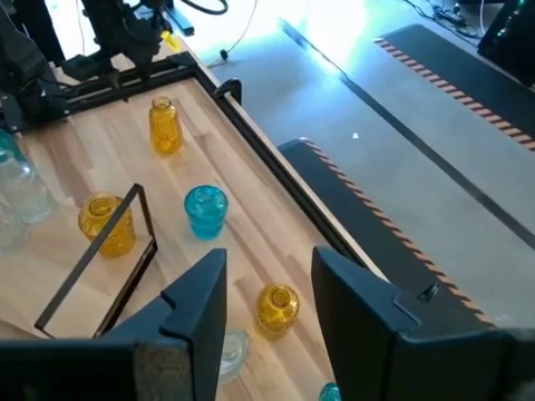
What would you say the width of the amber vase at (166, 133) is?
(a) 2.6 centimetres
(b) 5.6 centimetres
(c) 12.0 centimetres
(b) 5.6 centimetres

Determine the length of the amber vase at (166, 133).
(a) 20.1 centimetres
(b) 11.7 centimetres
(b) 11.7 centimetres

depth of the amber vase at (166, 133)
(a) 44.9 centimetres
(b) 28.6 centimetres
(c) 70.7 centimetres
(c) 70.7 centimetres

